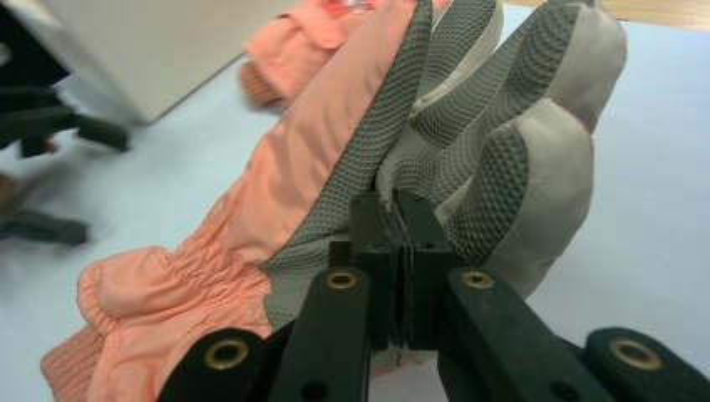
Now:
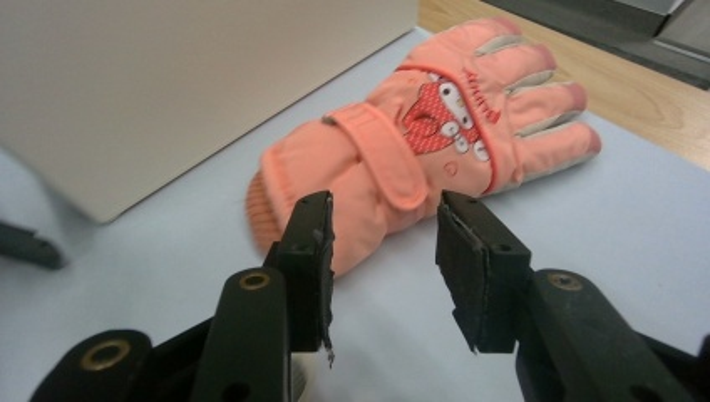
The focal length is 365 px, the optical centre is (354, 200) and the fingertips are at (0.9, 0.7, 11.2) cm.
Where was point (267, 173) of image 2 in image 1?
[247, 48]
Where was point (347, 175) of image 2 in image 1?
[294, 39]
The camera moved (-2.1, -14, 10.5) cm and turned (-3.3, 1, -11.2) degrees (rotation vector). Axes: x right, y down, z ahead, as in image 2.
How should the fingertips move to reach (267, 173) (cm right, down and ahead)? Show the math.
In image 1: (247, 48)
Lens distortion: small
Corrected for the turn = (247, 48) rotated by (3.3, -1, 11.2) degrees = (272, 3)
Parallax in y = 3 − 173 = -170 px
Pixels from centre = 3 − 200 = -197 px
Depth = (focal length × move down − pixels from centre × move ahead) / parallax = (365 × (-14) − (-197) × 10.5) / (-170) = (-5110 − (-2068.5)) / (-170) = -3041.5 / (-170) = 17.9 cm
Right of the camera = (x − centre x) × depth / focal length = (267 − 354) × 17.9 / 365 = -4.3 cm
Down from the camera = (y − centre y) × depth / focal length = (173 − 200) × 17.9 / 365 = -1.3 cm
From the fingertips = (right, down, depth) − fingertips = (-4.3, -1.3, 17.9) − (0.9, 0.7, 11.2) = (-5.2, -2.0, 6.7) cm
Between the fingers? no
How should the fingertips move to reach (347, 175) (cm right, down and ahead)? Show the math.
In image 1: (294, 39)
Lens distortion: small
Corrected for the turn = (294, 39) rotated by (3.3, -1, 11.2) degrees = (321, 3)
Parallax in y = 3 − 175 = -172 px
Pixels from centre = 3 − 200 = -197 px
Depth = (focal length × move down − pixels from centre × move ahead) / parallax = (365 × (-14) − (-197) × 10.5) / (-172) = (-5110 − (-2068.5)) / (-172) = -3041.5 / (-172) = 17.7 cm
Right of the camera = (x − centre x) × depth / focal length = (347 − 354) × 17.7 / 365 = -0.3 cm
Down from the camera = (y − centre y) × depth / focal length = (175 − 200) × 17.7 / 365 = -1.2 cm
From the fingertips = (right, down, depth) − fingertips = (-0.3, -1.2, 17.7) − (0.9, 0.7, 11.2) = (-1.2, -1.9, 6.5) cm
Between the fingers? no
